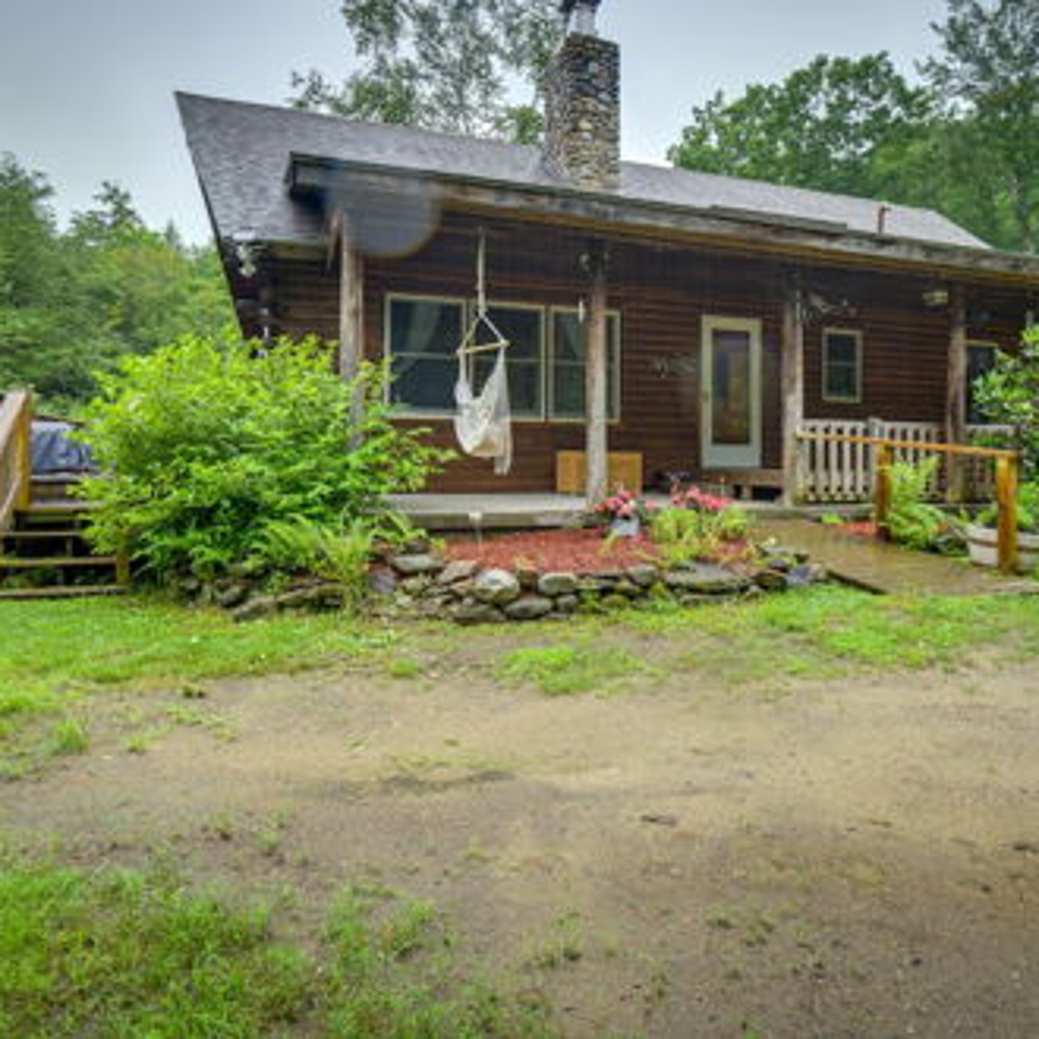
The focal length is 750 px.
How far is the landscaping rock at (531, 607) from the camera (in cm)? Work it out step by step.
Edge pixels: (503, 608), (554, 608)
Physical size ≈ 35.9 cm
Size in the image = 554 - 503 = 51 px
Distance = focal length × physical size / size in the image = 750 × 35.9 / 51 = 527.9 cm
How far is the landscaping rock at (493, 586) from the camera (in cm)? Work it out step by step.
Edge pixels: (472, 586), (521, 586)
Physical size ≈ 34.2 cm
Size in the image = 521 - 472 = 49 px
Distance = focal length × physical size / size in the image = 750 × 34.2 / 49 = 523.5 cm
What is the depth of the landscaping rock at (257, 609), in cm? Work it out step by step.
Edge pixels: (231, 614), (278, 603)
Physical size ≈ 33.3 cm
Size in the image = √((278 - 231)² + (614 - 603)²) = 48 px
Distance = focal length × physical size / size in the image = 750 × 33.3 / 48 = 520.3 cm
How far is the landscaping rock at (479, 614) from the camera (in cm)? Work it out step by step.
Edge pixels: (448, 614), (503, 614)
Physical size ≈ 38.3 cm
Size in the image = 503 - 448 = 55 px
Distance = focal length × physical size / size in the image = 750 × 38.3 / 55 = 522.3 cm
